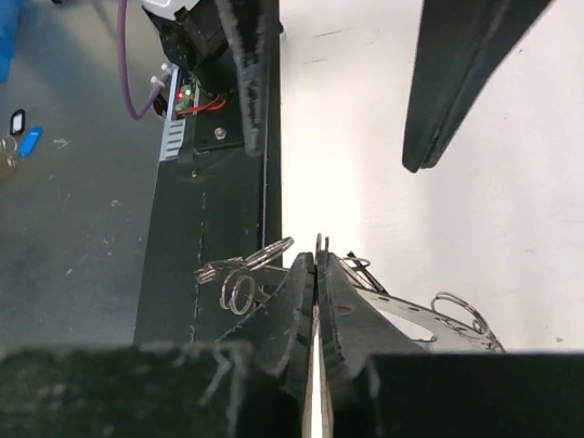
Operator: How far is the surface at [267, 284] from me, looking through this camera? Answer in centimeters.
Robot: approximately 46.1 cm
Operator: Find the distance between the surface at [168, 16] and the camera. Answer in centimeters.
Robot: approximately 46.8 cm
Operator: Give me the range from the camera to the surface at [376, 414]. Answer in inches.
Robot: approximately 1.2 in
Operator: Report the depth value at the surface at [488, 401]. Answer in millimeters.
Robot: approximately 30 mm
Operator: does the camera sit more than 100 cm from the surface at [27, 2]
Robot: no
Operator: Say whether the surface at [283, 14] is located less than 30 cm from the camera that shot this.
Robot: no
